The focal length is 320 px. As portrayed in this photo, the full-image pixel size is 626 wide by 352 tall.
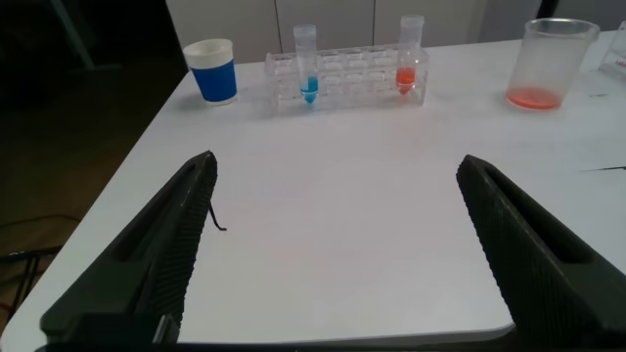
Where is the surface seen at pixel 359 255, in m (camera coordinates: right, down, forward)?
(0.048, 0.075, 0.291)

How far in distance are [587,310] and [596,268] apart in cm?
1.4

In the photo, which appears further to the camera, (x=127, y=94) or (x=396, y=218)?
(x=127, y=94)

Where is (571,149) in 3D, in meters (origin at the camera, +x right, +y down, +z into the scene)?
(0.321, -0.031, 0.380)

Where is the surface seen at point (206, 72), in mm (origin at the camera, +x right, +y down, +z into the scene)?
(-158, -161, 498)

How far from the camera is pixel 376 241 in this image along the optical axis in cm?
30.2

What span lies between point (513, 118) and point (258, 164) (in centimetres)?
35.9

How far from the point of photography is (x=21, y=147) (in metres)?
2.090

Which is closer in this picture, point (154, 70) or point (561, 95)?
point (561, 95)

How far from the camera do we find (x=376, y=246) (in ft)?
0.976

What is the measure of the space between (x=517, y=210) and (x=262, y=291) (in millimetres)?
227

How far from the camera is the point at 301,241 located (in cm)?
31.0

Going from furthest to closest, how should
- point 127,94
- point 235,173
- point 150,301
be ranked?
point 127,94
point 235,173
point 150,301

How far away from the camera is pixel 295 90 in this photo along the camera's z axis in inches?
19.04

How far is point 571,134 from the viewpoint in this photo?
0.402 meters

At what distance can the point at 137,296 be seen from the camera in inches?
2.59

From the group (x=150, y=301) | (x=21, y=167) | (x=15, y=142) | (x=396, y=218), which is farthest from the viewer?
(x=15, y=142)

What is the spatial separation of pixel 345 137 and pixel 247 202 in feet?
0.548

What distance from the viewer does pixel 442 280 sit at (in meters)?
0.266

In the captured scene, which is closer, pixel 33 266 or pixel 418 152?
pixel 418 152

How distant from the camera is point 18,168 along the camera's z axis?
1896mm

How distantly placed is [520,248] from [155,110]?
2554 millimetres

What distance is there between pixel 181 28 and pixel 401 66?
1.073 m
